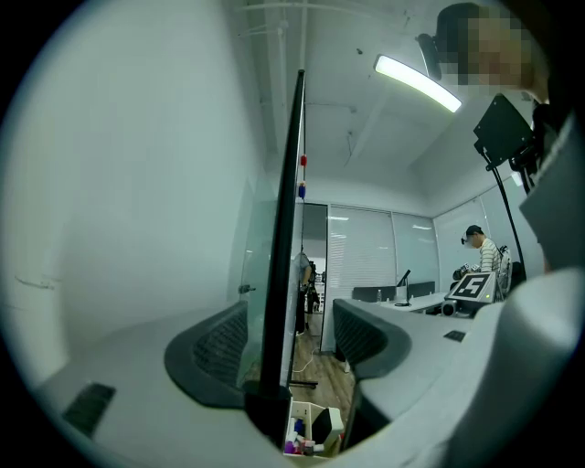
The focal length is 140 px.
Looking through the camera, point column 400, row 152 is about 217cm away.
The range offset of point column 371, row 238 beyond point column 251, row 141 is 59cm.
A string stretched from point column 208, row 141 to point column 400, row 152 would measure 334cm.
